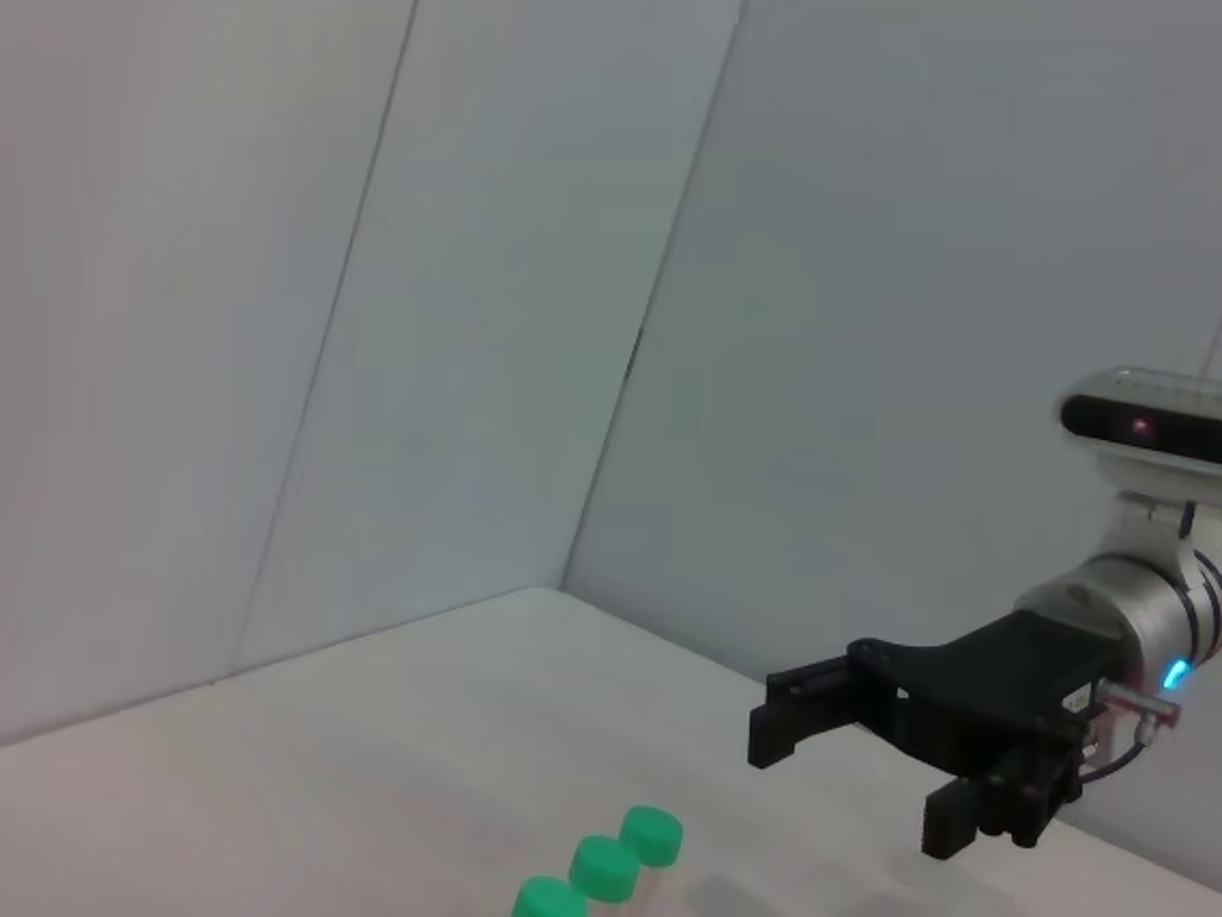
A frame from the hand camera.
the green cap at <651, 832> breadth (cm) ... 2
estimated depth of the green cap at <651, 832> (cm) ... 44
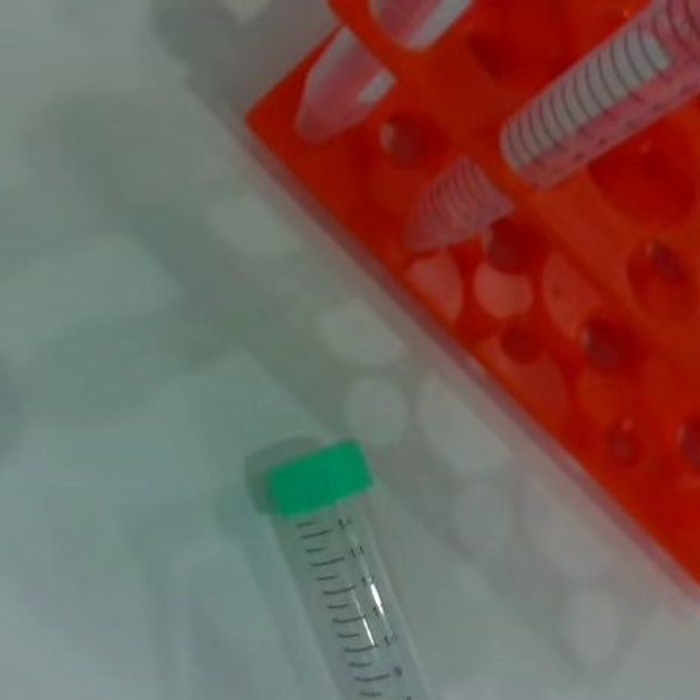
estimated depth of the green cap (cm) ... 20
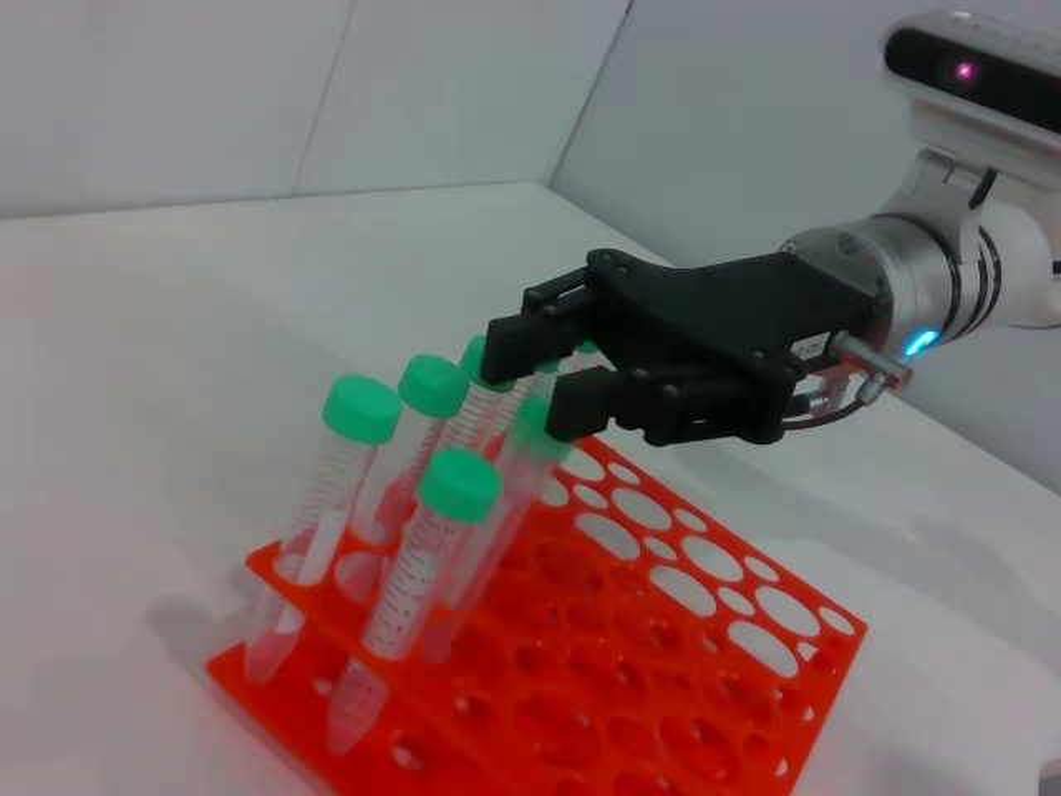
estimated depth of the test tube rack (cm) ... 36
